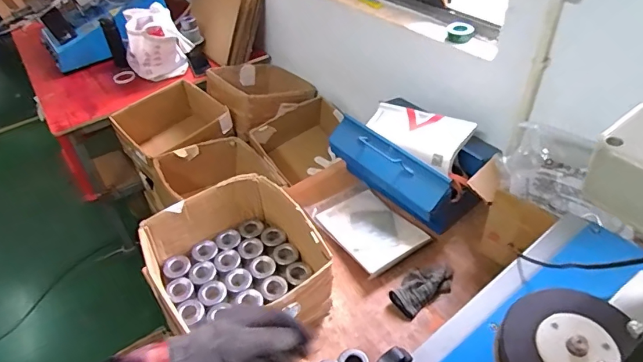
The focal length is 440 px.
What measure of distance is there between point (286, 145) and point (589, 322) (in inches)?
48.69

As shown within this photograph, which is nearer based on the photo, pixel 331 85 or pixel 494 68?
pixel 494 68

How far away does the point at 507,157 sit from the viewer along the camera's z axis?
3.196 feet

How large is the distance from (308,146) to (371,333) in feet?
2.802

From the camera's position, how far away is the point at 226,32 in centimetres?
173.2

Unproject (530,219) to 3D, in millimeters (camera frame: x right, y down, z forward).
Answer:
(429, 78, 950)

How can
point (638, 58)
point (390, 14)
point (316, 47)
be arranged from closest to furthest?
point (638, 58) < point (390, 14) < point (316, 47)

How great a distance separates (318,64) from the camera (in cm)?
178.9

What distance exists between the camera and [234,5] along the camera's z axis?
166.2 cm

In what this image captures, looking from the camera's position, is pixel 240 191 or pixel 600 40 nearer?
pixel 600 40

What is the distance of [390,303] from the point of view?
3.249 ft

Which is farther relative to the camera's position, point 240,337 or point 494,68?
point 494,68

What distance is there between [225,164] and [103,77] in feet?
2.391

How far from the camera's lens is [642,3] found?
0.773 m

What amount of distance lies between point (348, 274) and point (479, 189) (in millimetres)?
352

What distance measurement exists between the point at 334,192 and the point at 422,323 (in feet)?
1.481

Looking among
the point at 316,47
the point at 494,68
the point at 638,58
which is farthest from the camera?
the point at 316,47

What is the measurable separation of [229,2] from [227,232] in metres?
1.001

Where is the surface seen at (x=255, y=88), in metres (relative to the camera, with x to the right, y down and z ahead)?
(-0.272, -0.381, 1.787)

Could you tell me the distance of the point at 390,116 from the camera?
121.0 centimetres

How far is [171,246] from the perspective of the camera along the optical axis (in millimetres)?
1030

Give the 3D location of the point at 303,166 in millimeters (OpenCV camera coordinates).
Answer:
(-70, -56, 1686)

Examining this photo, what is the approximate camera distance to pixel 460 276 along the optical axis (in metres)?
1.059
